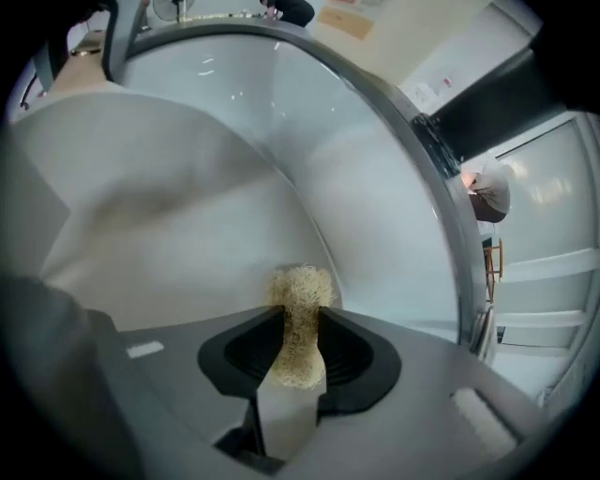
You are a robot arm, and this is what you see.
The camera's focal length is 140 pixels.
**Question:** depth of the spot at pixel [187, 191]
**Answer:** 11.4 cm

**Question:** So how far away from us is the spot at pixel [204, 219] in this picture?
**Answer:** 12.1 cm

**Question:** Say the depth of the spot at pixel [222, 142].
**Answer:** 11.6 cm

